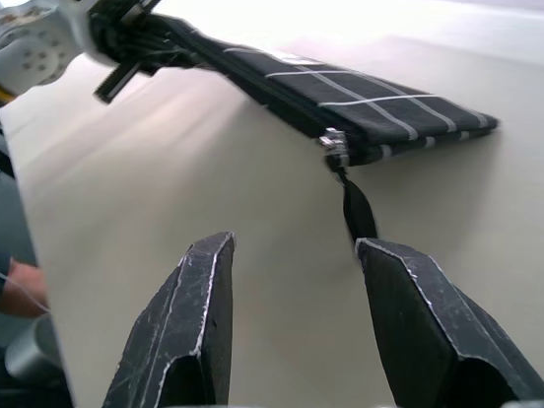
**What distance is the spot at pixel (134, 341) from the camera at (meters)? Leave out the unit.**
0.061

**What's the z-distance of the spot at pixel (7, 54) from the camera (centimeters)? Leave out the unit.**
30.4

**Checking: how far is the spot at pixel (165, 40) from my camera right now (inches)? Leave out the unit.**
10.6

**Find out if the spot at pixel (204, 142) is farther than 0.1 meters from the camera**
yep

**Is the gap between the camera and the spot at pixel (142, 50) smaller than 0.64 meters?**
yep

